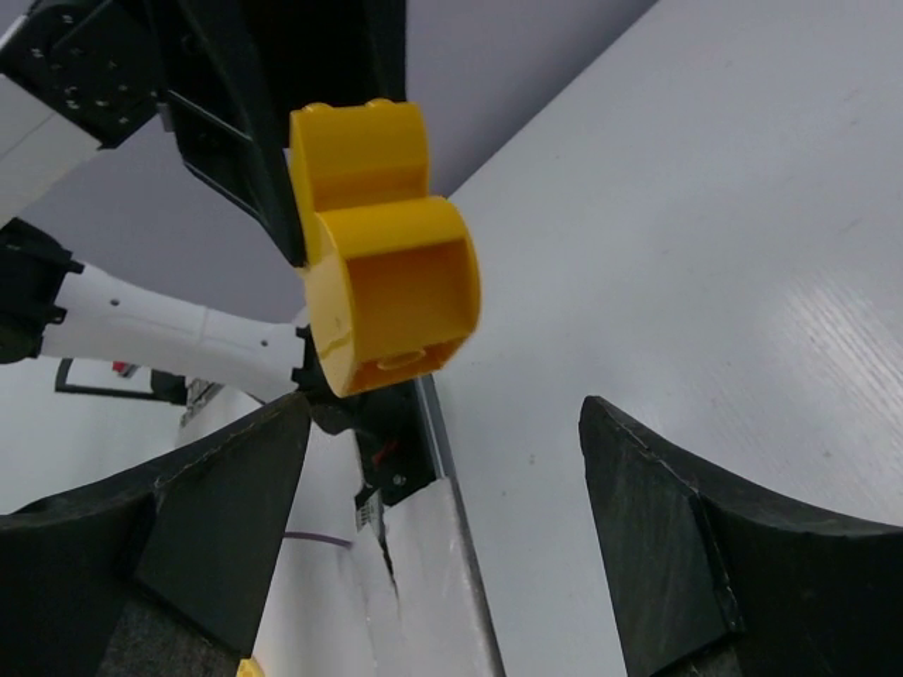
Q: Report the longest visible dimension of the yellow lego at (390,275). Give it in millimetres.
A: ~69 millimetres
